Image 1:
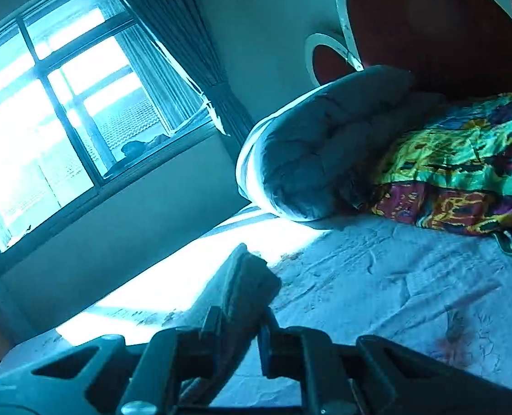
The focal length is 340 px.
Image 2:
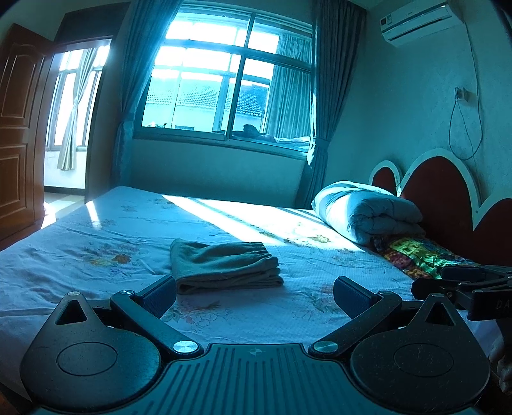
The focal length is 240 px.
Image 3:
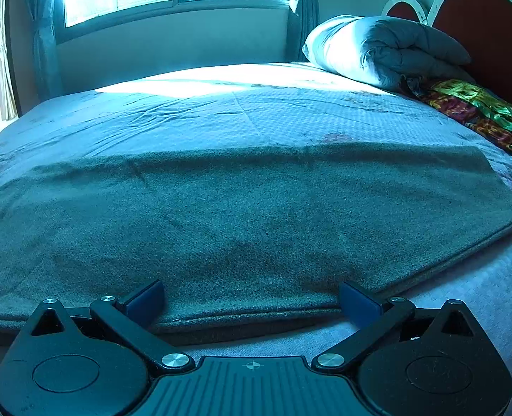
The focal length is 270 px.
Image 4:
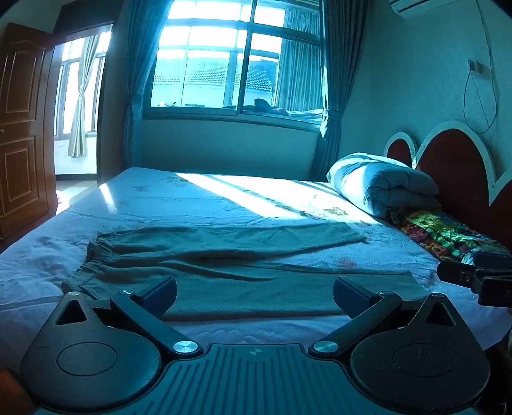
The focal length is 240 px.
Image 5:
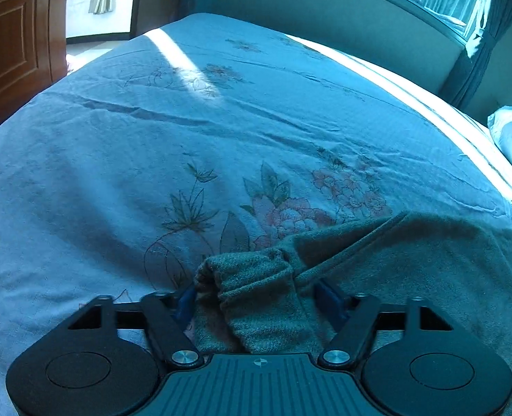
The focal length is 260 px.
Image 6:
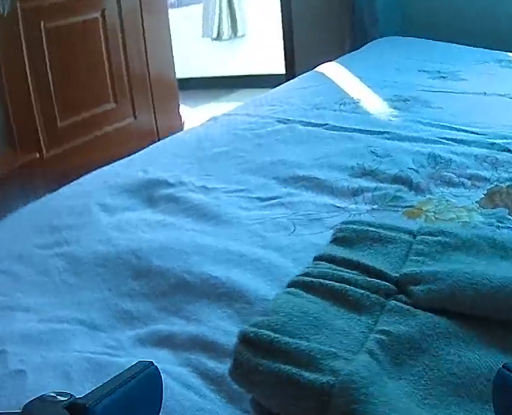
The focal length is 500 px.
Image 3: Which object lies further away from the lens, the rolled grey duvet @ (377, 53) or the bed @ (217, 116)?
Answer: the rolled grey duvet
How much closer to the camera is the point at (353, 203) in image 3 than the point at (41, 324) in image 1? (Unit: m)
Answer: 1.40 metres
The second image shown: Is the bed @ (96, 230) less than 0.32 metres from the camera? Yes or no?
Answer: no
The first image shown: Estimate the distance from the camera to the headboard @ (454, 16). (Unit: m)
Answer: approx. 0.64 metres
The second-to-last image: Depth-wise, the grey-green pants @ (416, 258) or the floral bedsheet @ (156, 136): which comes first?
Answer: the grey-green pants
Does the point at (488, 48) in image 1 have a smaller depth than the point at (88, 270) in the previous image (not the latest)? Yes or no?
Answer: no
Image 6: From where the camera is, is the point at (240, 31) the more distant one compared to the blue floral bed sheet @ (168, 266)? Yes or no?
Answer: yes
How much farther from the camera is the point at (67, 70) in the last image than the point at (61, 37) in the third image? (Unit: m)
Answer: 0.80 metres
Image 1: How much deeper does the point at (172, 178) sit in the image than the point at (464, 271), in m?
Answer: approx. 1.48 metres
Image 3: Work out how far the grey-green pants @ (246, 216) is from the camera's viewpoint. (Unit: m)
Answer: approx. 0.19 metres
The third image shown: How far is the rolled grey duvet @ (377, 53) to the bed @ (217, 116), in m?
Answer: approx. 0.57 metres
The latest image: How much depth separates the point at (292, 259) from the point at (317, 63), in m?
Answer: approx. 1.52 metres
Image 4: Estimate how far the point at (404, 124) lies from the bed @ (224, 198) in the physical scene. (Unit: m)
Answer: approx. 1.49 metres
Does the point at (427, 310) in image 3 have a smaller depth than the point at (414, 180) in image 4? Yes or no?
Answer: yes
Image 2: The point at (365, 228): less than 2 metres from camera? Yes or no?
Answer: yes
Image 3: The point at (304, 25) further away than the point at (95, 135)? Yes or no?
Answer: yes
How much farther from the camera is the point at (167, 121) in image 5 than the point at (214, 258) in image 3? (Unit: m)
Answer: 0.06 metres
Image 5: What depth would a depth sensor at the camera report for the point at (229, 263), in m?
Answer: approx. 0.12 metres
